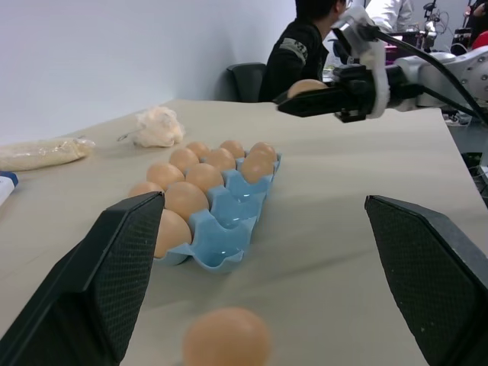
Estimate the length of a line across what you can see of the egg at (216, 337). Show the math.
True size ≈ 4.7 cm
Edge pixels: (184, 337), (270, 337)
Apparent size = 270 − 184 = 86 px
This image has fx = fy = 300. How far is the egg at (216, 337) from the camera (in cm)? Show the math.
Depth = focal length × true size / apparent size = 300 × 4.7 / 86 = 16.4 cm
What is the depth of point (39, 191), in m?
0.413
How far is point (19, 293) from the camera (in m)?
0.234
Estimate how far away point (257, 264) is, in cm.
25.1
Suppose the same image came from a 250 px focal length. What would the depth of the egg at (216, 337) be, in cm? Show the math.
Depth = focal length × true size / apparent size = 250 × 4.7 / 86 = 13.7 cm
